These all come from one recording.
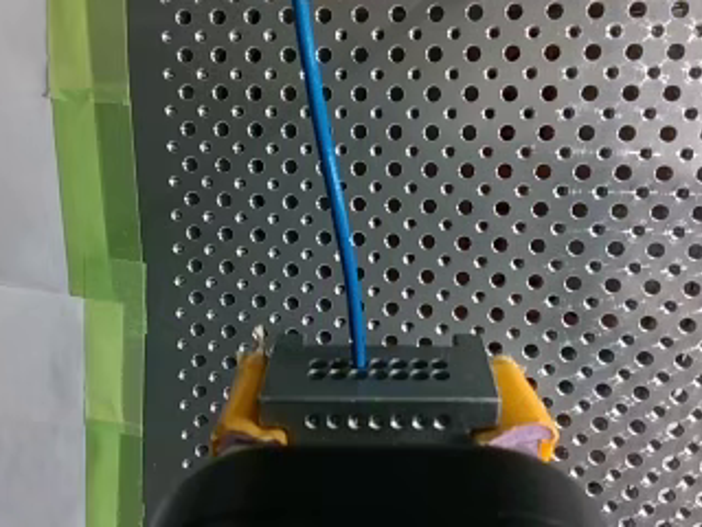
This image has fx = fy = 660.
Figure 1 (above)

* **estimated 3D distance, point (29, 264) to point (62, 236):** 3.1 centimeters
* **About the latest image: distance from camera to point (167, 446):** 42.8 centimeters
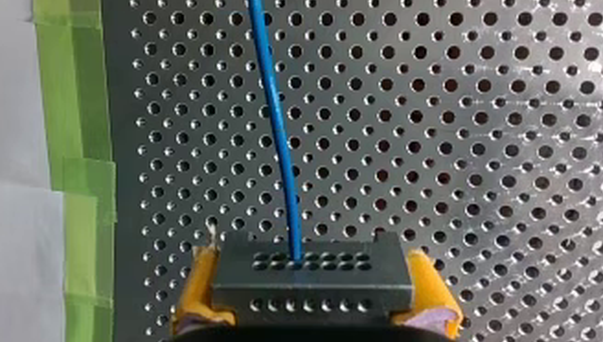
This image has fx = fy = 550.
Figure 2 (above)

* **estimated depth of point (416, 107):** 35.8 centimeters
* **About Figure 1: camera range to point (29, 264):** 42.4 centimeters
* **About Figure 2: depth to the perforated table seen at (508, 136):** 35.2 centimeters
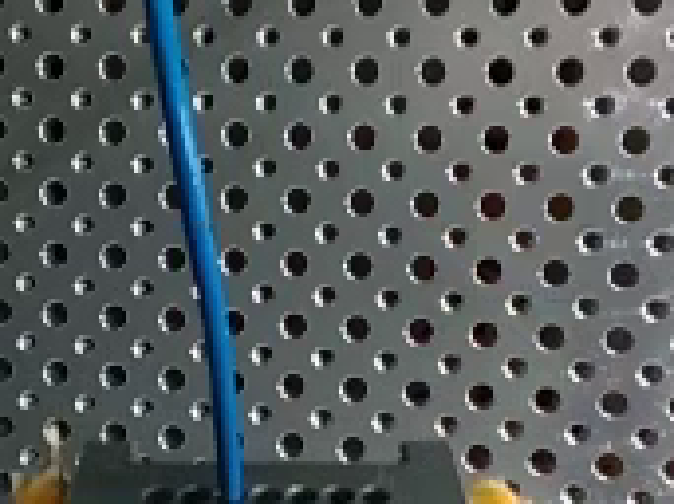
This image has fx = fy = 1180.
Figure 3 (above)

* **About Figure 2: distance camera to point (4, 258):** 43.9 centimeters
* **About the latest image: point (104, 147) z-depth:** 37.9 centimeters
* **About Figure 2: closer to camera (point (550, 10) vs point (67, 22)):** Point (550, 10)
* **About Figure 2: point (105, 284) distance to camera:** 42.2 centimeters
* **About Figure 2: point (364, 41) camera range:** 35.6 centimeters
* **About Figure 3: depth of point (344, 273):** 37.7 centimeters
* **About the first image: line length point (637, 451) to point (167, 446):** 28.7 centimeters
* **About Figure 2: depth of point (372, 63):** 35.8 centimeters
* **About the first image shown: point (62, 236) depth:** 41.5 centimeters
